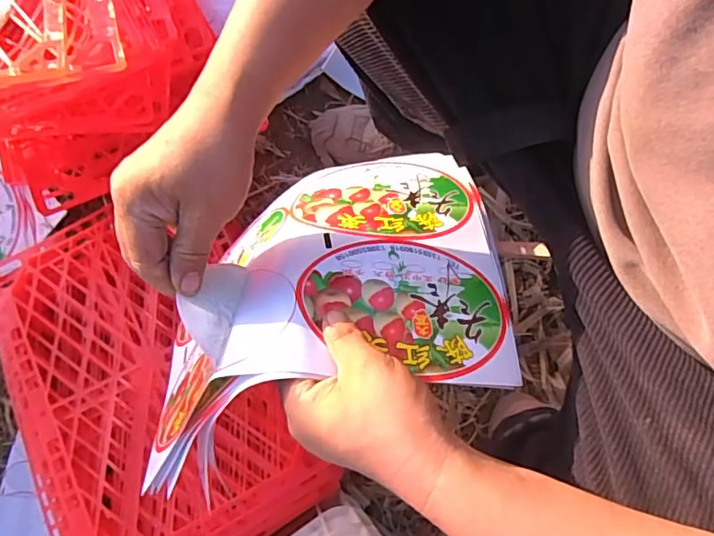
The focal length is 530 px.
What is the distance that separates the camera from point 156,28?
60.1 centimetres

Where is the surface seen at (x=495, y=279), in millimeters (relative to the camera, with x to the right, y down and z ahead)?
(114, 9, 436)

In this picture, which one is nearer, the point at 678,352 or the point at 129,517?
the point at 678,352

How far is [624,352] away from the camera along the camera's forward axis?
37.2 centimetres

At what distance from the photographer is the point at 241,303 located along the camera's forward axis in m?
0.374

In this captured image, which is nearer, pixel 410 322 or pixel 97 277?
pixel 410 322

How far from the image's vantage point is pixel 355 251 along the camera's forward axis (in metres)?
0.412

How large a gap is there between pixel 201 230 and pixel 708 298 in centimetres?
28.6

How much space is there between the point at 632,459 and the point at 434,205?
24.6 centimetres

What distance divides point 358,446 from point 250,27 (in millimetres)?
261

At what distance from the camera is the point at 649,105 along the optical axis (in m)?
0.266

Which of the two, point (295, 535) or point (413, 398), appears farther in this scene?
point (295, 535)

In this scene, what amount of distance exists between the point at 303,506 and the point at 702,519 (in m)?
0.429

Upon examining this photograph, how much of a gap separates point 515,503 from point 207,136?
27.7 cm

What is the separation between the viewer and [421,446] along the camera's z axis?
29.3 centimetres

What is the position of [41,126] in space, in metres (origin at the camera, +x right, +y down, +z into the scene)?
(-0.333, -0.149, 0.556)

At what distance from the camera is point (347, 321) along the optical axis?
360 mm

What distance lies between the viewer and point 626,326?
0.372 metres

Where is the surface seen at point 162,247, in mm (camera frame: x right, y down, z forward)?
(-126, -13, 341)

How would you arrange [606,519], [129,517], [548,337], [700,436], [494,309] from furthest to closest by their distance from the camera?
[548,337], [129,517], [494,309], [700,436], [606,519]

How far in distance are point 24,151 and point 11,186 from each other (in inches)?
4.42

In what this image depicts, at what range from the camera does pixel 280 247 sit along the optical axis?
421mm

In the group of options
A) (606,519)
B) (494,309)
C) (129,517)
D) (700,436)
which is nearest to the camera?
(606,519)
